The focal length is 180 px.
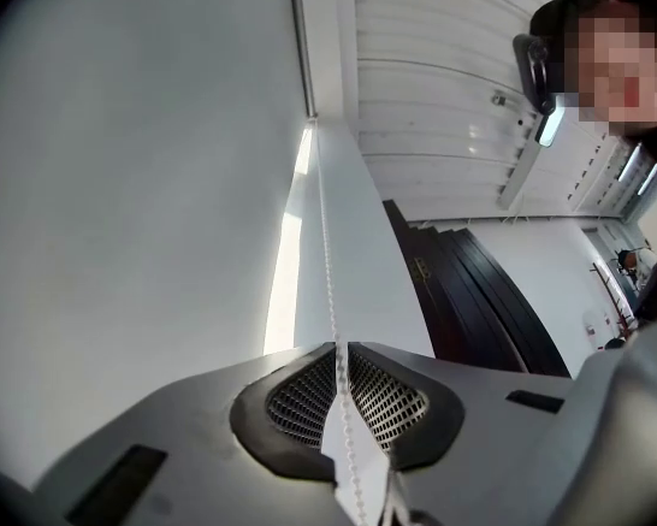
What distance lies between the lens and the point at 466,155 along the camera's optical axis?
135.8 centimetres

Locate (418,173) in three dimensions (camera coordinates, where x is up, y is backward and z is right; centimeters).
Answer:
(88.8, -157.1, 88.9)

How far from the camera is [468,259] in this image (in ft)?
1.548

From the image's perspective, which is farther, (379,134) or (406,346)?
(379,134)

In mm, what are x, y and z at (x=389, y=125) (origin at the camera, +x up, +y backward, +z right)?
(1143, -1234, 496)

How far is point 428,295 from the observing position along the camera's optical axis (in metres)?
0.310

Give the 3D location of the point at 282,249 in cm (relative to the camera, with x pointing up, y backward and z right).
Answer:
(2.4, -32.5, -8.4)

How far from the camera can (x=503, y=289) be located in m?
0.395

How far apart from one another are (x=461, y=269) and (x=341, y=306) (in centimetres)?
42.3

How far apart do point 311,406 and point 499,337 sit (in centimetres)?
50.6

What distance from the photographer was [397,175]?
1604 mm

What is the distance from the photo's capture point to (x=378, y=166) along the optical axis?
60.83 inches

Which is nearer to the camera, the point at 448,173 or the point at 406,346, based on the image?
the point at 406,346

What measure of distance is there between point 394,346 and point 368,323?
0.044m

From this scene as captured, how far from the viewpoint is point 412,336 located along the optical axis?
0.217 m

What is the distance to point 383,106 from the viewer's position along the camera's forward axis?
110.9 cm

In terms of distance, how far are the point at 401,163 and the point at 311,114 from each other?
3.293ft

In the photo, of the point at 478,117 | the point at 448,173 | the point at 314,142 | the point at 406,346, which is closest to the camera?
the point at 406,346

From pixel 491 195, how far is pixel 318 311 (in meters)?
2.616

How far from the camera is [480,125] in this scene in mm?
1099

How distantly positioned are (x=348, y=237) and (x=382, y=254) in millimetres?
71

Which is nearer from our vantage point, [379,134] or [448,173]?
[379,134]

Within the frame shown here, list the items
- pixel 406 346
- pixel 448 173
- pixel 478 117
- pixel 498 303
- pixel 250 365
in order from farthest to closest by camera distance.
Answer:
1. pixel 448 173
2. pixel 478 117
3. pixel 498 303
4. pixel 406 346
5. pixel 250 365
